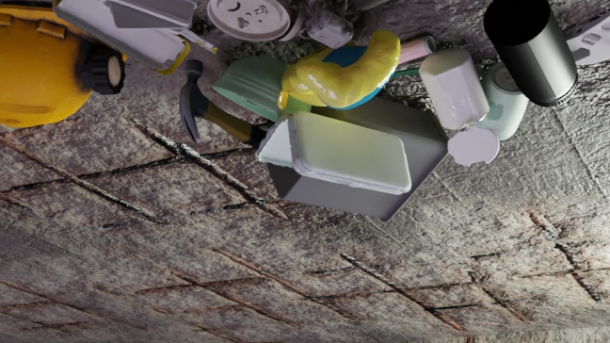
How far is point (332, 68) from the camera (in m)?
1.077
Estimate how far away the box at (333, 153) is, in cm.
122.5
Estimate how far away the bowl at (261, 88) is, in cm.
125.2
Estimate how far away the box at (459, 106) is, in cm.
123.0
